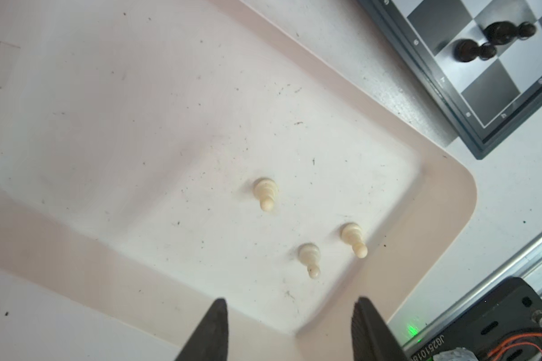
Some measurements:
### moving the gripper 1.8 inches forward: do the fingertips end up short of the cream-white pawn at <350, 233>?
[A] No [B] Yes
B

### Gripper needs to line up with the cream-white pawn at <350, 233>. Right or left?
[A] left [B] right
B

